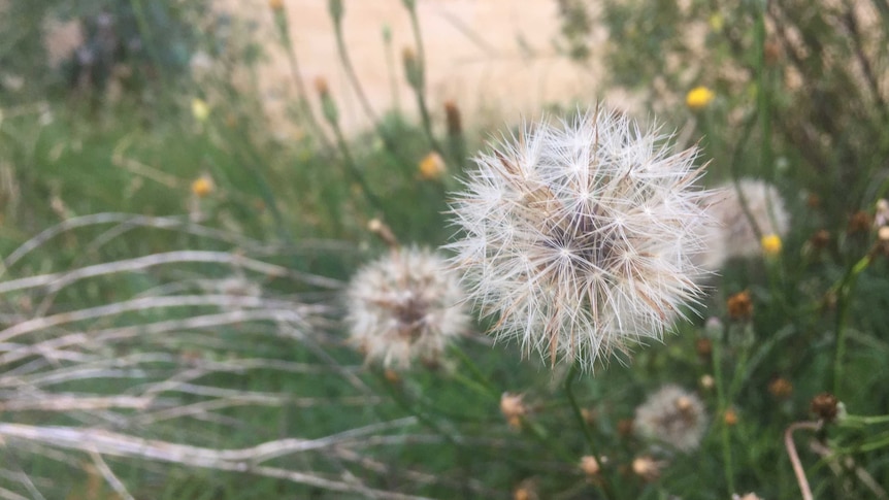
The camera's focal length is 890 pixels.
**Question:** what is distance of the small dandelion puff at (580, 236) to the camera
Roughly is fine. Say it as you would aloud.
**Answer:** Fourteen centimetres.

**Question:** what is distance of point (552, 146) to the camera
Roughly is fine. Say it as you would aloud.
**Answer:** Fifteen centimetres.

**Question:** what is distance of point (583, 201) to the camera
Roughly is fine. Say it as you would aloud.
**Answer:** Fourteen centimetres.

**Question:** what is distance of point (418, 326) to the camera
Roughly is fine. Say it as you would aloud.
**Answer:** Eighteen centimetres.

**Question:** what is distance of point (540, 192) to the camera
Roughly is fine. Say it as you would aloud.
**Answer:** Fourteen centimetres.

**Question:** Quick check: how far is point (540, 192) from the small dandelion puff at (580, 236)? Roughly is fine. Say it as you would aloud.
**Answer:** One centimetre.

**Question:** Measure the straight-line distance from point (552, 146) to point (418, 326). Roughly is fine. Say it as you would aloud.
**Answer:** Five centimetres.

